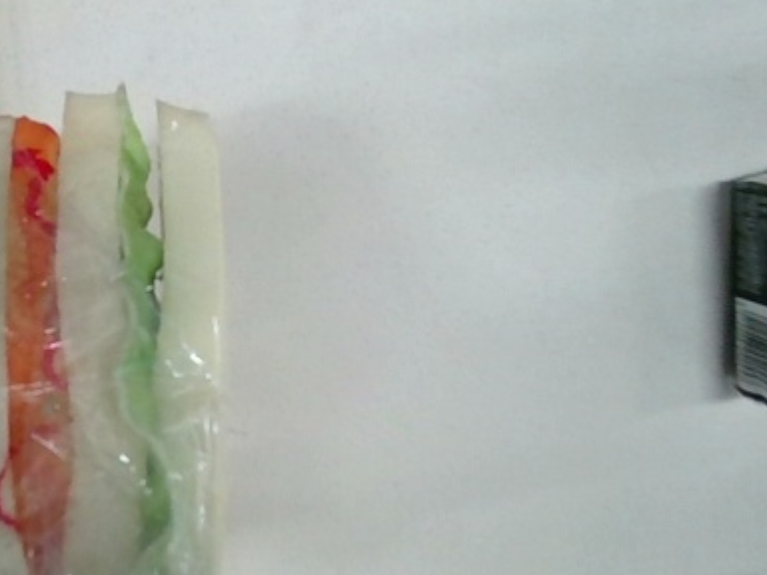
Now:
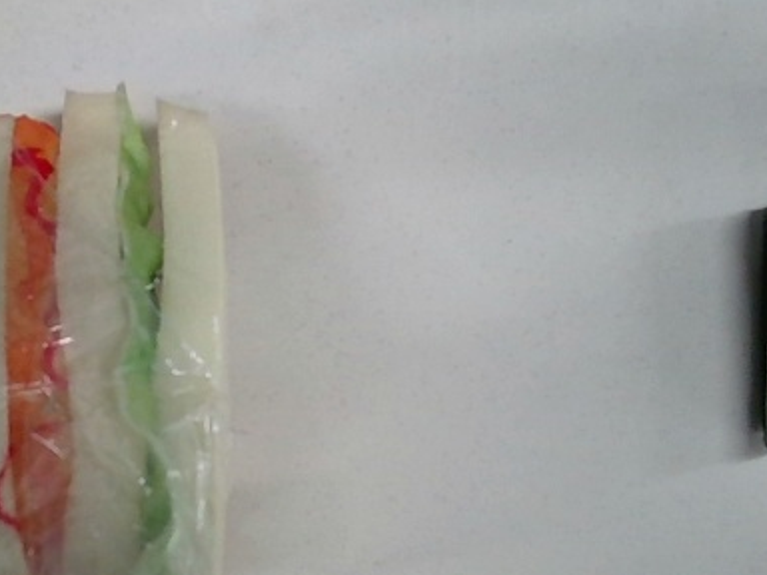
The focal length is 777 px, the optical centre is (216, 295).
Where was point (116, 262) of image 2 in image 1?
moved
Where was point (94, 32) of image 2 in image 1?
[166, 29]
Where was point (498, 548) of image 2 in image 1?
[500, 473]
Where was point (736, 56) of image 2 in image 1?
[705, 49]
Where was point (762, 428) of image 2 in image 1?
[732, 373]
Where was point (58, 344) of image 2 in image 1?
moved
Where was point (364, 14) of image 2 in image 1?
[387, 14]
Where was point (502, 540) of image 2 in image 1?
[503, 466]
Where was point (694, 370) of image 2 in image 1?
[672, 320]
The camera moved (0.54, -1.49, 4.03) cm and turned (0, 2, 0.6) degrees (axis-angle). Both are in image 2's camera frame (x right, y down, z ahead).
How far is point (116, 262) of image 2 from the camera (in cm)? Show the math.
In image 1: it moved, so can't triangulate
Estimated depth: about 12.7 cm
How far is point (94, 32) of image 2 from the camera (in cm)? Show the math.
In image 1: (166, 29)
Lens distortion: small
Corrected for the turn = (166, 29) rotated by (0, -2, -0.6) degrees = (136, 29)
Shift in x = 136 - 94 = 42 px
Pixels from centre = 136 - 216 = -80 px
Depth = (focal length * move right - pixels from centre * move ahead) / shift = (777 * 0.54 - (-80) * 4.03) / 42 = (419.58 - (-322.4)) / 42 = 741.98 / 42 = 17.7 cm
